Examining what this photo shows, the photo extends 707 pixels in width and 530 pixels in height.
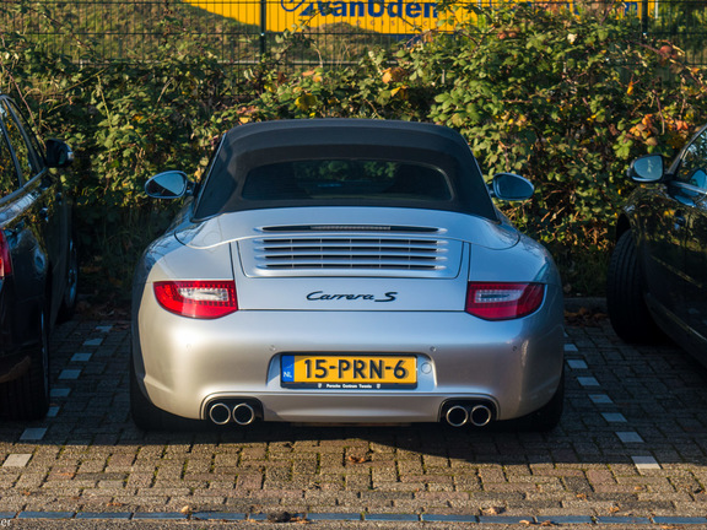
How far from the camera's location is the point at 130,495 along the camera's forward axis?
4.41 m

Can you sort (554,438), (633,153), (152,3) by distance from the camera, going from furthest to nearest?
(152,3) → (633,153) → (554,438)

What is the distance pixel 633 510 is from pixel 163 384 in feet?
6.56

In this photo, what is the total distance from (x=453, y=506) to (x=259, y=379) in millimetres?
937

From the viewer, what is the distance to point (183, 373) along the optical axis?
4.41 meters

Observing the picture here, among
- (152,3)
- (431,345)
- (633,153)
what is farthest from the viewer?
(152,3)

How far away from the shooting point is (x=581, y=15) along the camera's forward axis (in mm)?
9511

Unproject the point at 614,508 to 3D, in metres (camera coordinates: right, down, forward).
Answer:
(1.05, 0.98, 4.29)

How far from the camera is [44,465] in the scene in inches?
188

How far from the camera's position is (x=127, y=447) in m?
5.02

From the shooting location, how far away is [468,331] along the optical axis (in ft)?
14.3

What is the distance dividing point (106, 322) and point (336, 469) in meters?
3.44

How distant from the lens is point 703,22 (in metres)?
11.6

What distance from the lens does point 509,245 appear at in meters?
4.77

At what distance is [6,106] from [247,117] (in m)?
2.82

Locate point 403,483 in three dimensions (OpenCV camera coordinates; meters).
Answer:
(0.21, 0.94, 4.58)

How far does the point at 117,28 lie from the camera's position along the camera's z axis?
37.4 feet

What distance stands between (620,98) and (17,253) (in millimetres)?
5943

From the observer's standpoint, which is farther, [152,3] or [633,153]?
[152,3]

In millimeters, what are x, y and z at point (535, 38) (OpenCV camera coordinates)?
(1522, -1892, 8934)

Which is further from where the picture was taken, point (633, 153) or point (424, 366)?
point (633, 153)

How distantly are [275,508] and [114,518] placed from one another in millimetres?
630

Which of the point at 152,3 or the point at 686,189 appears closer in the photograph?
the point at 686,189
